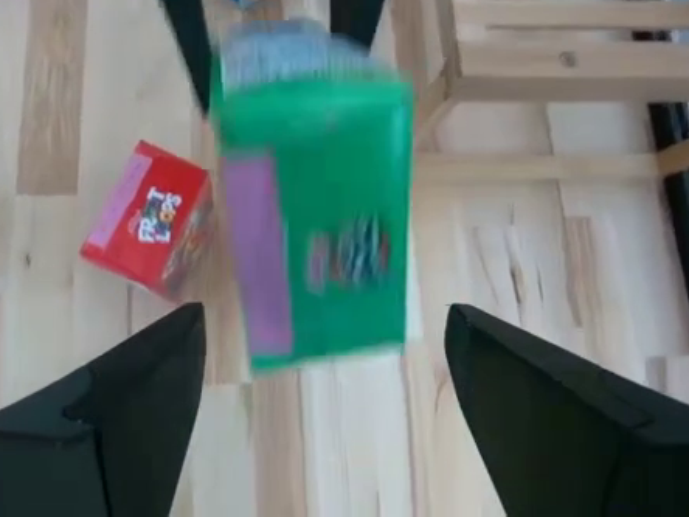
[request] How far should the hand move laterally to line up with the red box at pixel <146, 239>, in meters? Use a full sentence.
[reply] The side offset from the fingertips to the red box at pixel <146, 239> works out to 0.082 m left.
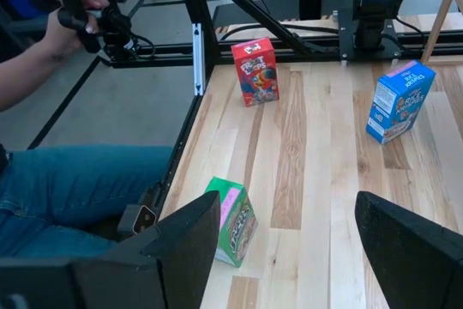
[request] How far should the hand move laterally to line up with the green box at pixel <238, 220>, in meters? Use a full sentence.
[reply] The side offset from the fingertips to the green box at pixel <238, 220> works out to 0.041 m left.
